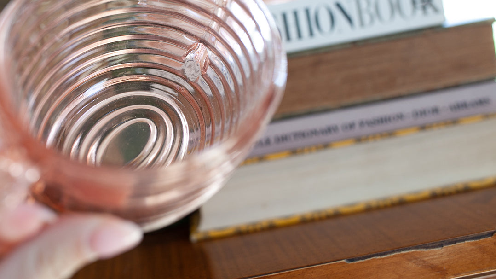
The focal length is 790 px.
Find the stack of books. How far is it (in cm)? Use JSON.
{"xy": [372, 111], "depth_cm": 38.6}
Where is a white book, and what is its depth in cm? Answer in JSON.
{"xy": [361, 178], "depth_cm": 38.7}
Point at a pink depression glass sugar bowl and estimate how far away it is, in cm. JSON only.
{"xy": [125, 87], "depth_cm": 31.1}
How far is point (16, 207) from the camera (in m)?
0.247
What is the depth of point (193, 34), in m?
0.301
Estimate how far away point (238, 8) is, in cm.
28.3
